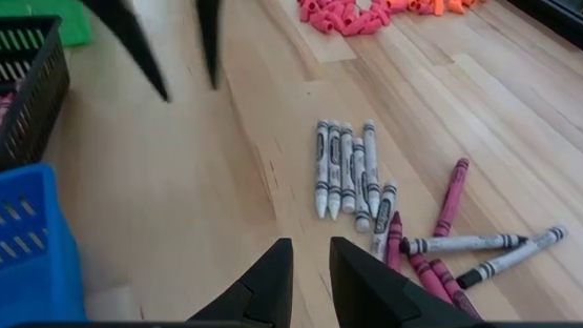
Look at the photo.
The TCP, moving up or down in the tool frame to center on the black basket at (x=5, y=50), needs to go 7cm up.
The gap between the jaw tips and the white crayon at (x=346, y=131) is about 17cm.
Laterally, the blue slotted plastic basket at (x=15, y=273) lies away from the gripper tips by 16cm to the left.
